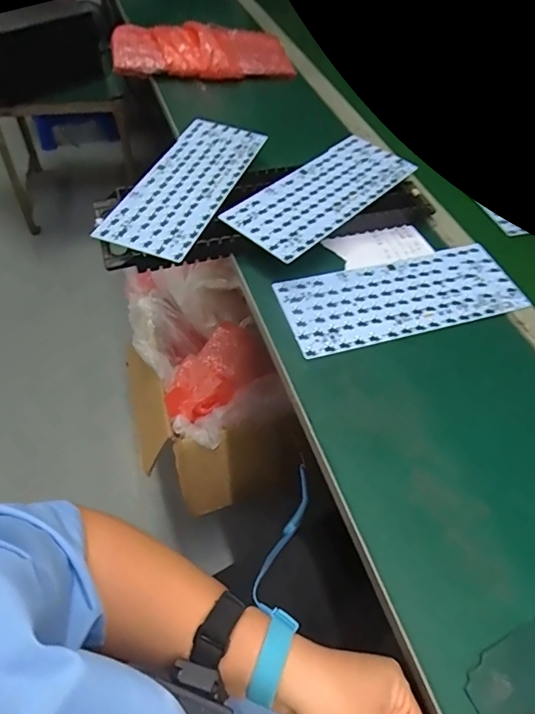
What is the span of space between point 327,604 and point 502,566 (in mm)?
180

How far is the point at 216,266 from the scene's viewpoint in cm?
91.7

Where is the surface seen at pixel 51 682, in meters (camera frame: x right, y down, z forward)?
(-0.088, 0.133, 0.184)

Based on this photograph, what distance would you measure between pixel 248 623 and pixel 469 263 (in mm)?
516

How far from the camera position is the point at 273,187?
0.63 metres

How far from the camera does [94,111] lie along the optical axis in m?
1.76

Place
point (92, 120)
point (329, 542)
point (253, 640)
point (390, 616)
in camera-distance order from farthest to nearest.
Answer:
point (92, 120) → point (329, 542) → point (390, 616) → point (253, 640)

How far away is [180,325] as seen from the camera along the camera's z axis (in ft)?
3.38

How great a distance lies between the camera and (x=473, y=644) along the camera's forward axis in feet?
1.17

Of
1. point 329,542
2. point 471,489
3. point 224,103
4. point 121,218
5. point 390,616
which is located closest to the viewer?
point 390,616

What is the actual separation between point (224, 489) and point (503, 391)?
1.859 feet

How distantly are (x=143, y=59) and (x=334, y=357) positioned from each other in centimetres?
74.4

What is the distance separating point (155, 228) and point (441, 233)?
1.329ft

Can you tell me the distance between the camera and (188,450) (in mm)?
837

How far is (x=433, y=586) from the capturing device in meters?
0.39

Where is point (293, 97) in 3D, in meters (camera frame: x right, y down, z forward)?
(0.053, -0.526, 0.911)

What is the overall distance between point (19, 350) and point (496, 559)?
141.0 cm

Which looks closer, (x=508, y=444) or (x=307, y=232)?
(x=508, y=444)

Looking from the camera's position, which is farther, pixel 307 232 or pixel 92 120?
pixel 92 120

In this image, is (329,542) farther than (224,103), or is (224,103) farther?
(224,103)

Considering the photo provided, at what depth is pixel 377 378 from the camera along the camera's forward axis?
500mm

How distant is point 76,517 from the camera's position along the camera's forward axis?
0.36 metres

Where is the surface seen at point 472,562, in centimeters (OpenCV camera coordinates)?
(18.3, 18.3, 40.2)
